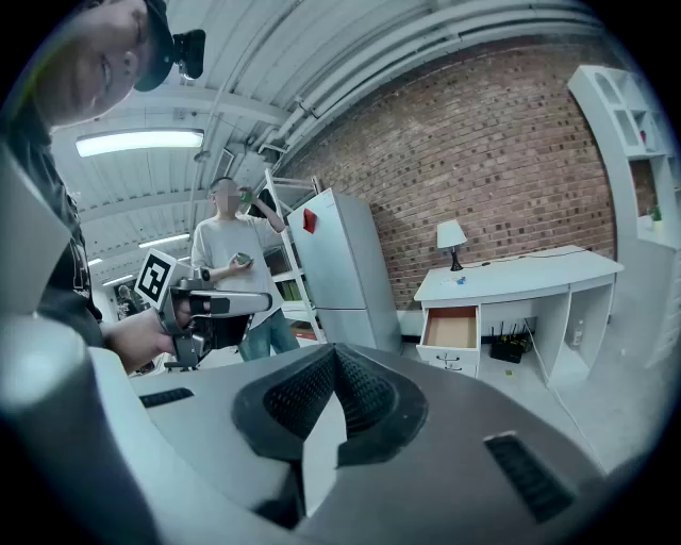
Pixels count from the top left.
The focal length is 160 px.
The actual distance between the drawer at (452, 329) and the spot at (412, 188) is close to 110.7 centimetres.
From the camera's viewpoint, the farther of the spot at (482, 296) and the spot at (216, 228) is the spot at (216, 228).
Measured in 3D, the distance from the spot at (482, 296) to the spot at (216, 228) is 147.4 centimetres.
The z-distance from the camera to the drawer at (452, 329) is 79.0 centimetres.
In camera coordinates, the spot at (412, 188) has a depth of 120.0 centimetres.
